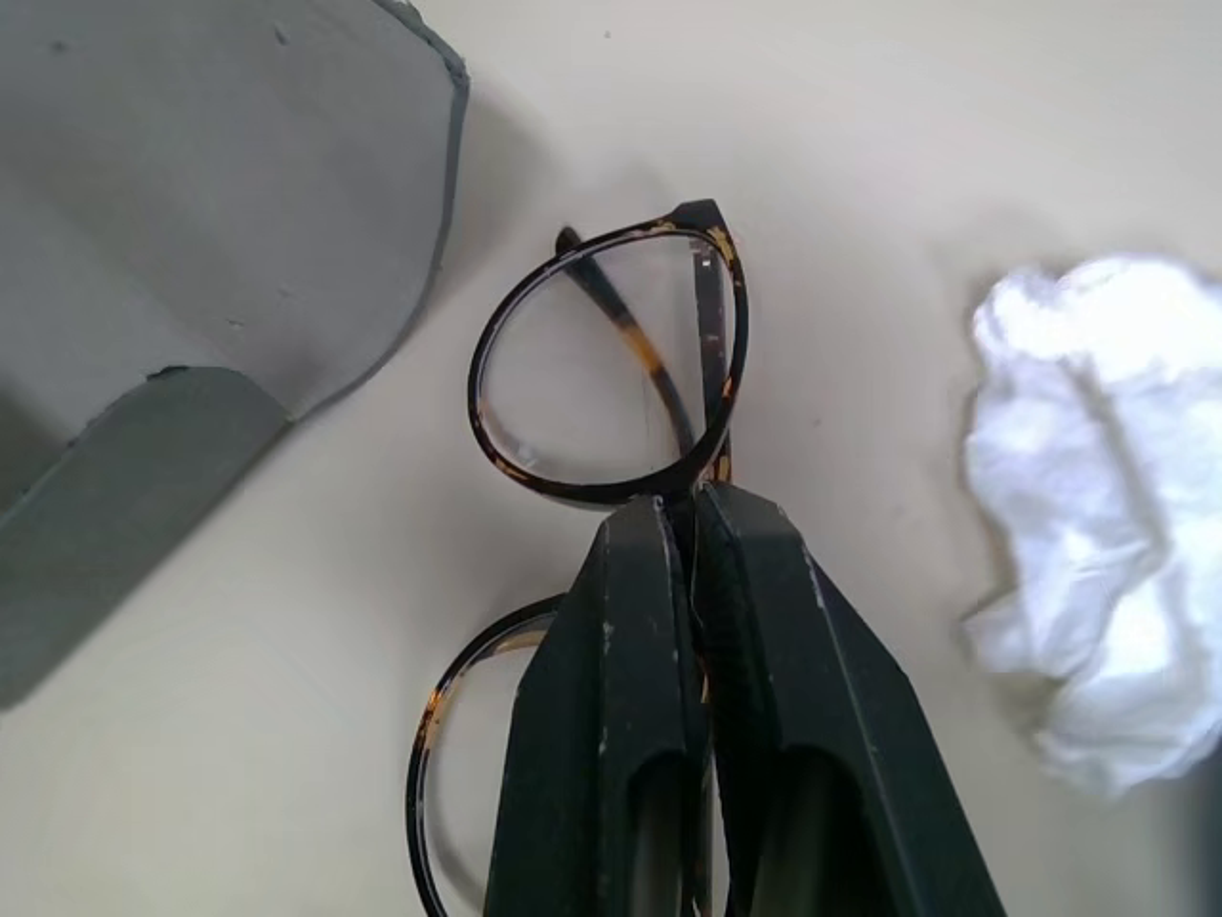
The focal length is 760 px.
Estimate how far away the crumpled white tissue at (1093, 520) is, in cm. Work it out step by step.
Real span ≈ 10.4 cm
Edge pixels: (1093, 260), (1093, 791)
Apparent span = 791 - 260 = 531 px
Distance = focal length * real span / apparent span = 760 * 10.4 / 531 = 14.9 cm
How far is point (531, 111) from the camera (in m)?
0.155
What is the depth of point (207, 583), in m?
0.120
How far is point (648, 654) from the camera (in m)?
0.063
